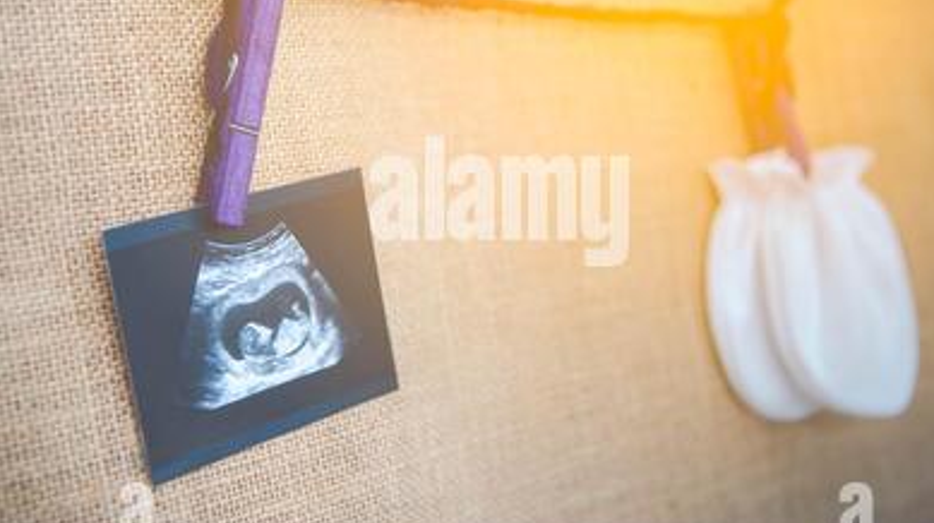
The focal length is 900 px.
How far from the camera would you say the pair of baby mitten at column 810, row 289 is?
Roughly 32.9 cm.
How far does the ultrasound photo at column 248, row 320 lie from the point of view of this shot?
Roughly 25.4 cm.
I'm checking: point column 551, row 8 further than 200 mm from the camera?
Yes.
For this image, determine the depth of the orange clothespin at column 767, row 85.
Roughly 34.7 cm.
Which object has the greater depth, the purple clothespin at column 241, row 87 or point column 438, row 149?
Point column 438, row 149.
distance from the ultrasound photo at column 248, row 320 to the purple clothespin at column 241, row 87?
Roughly 6.5 cm.
